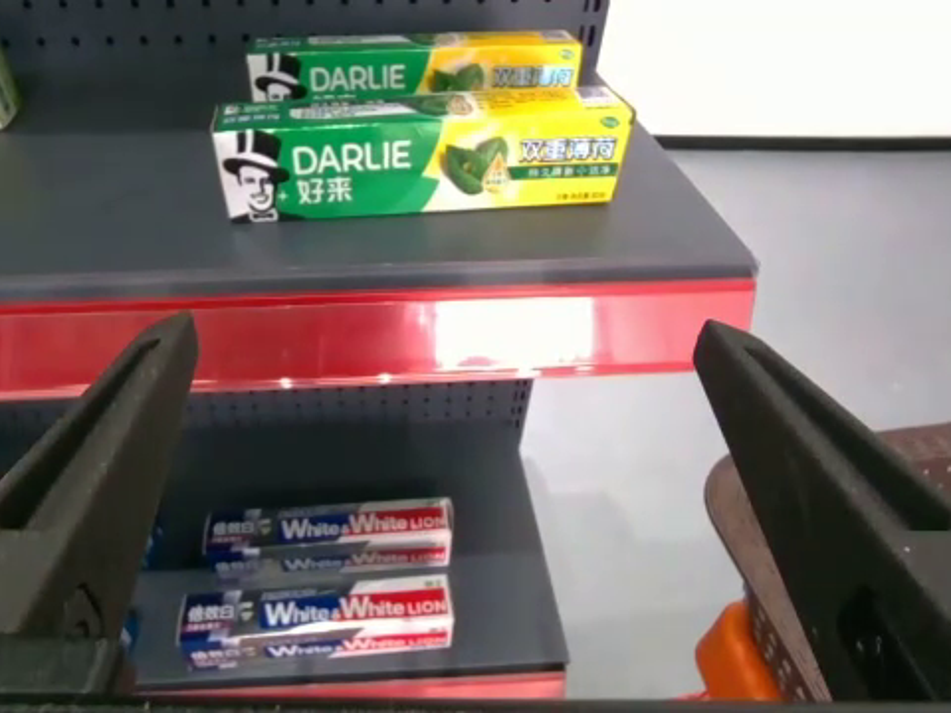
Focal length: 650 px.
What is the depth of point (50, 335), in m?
0.27
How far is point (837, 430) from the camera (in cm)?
9.3
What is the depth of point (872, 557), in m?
0.08
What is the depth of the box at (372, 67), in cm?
35.8
